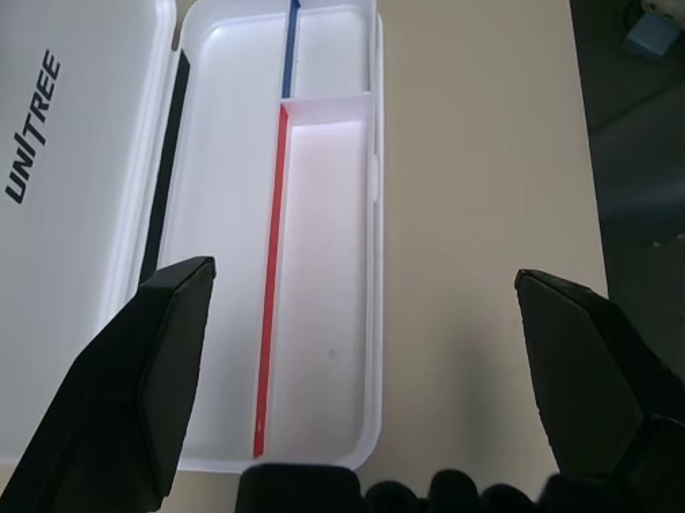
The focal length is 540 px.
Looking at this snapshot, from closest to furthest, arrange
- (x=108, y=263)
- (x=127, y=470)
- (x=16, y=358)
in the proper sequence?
(x=127, y=470) < (x=16, y=358) < (x=108, y=263)

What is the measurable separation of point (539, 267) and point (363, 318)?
6.2 cm

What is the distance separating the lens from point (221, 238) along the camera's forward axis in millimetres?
199

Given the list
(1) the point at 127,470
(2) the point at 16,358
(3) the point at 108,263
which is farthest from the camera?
(3) the point at 108,263

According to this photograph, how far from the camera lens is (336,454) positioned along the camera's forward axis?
0.550 ft

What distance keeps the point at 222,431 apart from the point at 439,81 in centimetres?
15.6

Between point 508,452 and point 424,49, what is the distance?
160mm

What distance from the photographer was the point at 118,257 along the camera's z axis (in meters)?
0.19

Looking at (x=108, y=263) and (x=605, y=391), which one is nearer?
(x=605, y=391)

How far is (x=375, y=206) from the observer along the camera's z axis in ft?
0.64

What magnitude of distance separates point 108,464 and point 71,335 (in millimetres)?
105

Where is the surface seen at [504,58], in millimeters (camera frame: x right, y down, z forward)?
(65, -79, 215)

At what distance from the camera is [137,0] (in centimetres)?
21.4

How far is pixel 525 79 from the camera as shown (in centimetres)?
21.0

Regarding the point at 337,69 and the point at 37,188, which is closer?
the point at 37,188

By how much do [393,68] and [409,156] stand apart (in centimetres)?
4.4

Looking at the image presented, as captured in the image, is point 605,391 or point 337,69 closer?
point 605,391

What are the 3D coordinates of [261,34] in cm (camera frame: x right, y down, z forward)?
(-3.6, -9.8, 23.5)

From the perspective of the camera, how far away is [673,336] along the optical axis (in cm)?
86.7

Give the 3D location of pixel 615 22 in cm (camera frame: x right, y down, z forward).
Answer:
(56.5, -48.7, 111.8)

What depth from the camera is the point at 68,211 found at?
0.17m

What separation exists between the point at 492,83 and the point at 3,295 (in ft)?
0.61

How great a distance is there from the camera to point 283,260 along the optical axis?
19.5 cm
